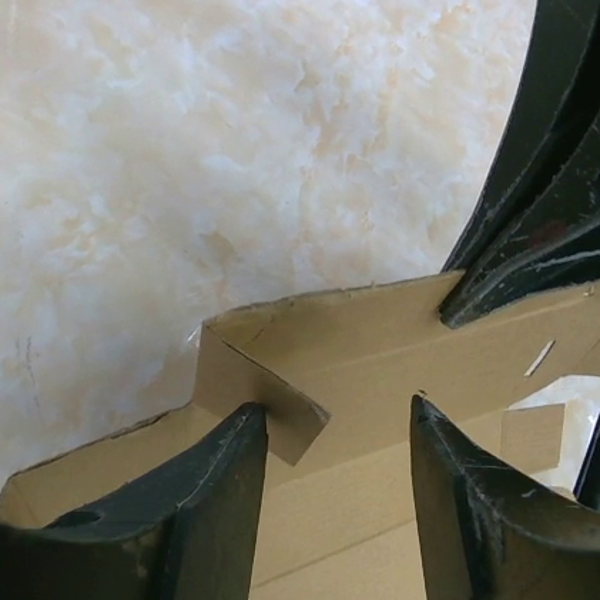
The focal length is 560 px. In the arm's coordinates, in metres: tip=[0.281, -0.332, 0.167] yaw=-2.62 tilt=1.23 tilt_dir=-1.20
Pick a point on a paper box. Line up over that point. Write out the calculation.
Paper box: at (335, 362)
Going straight down, the gripper lands at: (223, 468)
Gap right in the picture ≈ 0.009 m
Gap up in the picture ≈ 0.021 m
Picture right, in the arm's axes = (cos(yaw), sin(yaw)) = (cos(-2.62), sin(-2.62)) = (-0.867, -0.498)
Picture up, in the arm's axes = (-sin(yaw), cos(yaw)) = (0.498, -0.867)
Move = gap right × picture right + gap up × picture up = 0.009 × (-0.867, -0.498) + 0.021 × (0.498, -0.867) = (0.003, -0.023) m
New position = tip + move = (0.281, -0.332) + (0.003, -0.023) = (0.284, -0.355) m
Distance to move = √(0.003² + (-0.023)²) = 0.023 m
Lined up already (within 0.02 m)? 0.023 ≥ 0.02, so no
